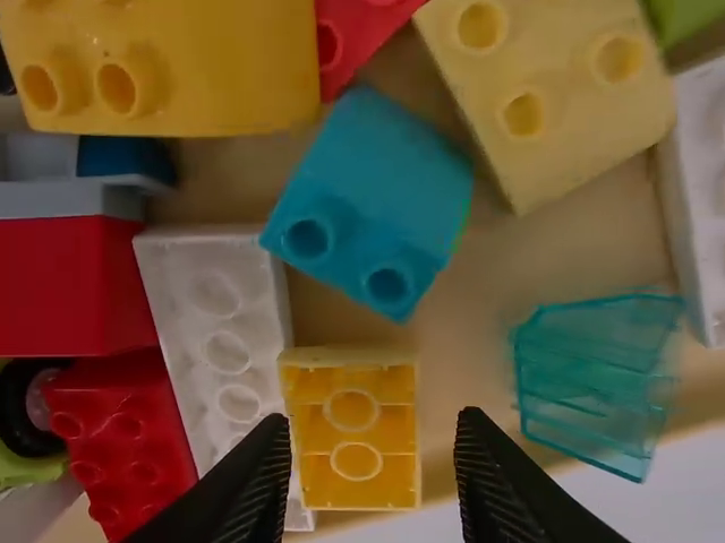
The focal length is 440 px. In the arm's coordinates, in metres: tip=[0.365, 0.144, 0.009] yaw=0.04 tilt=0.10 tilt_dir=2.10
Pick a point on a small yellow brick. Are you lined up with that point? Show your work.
Small yellow brick: at (354, 434)
Where the gripper would land: (376, 399)
Gap right in the image ~ -0.006 m
Gap up in the image ~ -0.011 m
Image right, in the arm's axes = (cos(yaw), sin(yaw)) = (cos(0.04), sin(0.04)) = (0.999, 0.040)
Image up, in the arm's axes = (-sin(yaw), cos(yaw)) = (-0.040, 0.999)
Move = gap right * image right + gap up * image up = -0.006 * (0.999, 0.040) + (-0.011) * (-0.040, 0.999) = (-0.006, -0.011) m
Goal = tip + move = (0.365, 0.144) + (-0.006, -0.011) = (0.359, 0.133) m
Length of the move = sqrt((-0.006)**2 + (-0.011)**2) = 0.013 m
Lined up (within 0.02 m)? 0.013 < 0.02, so yes
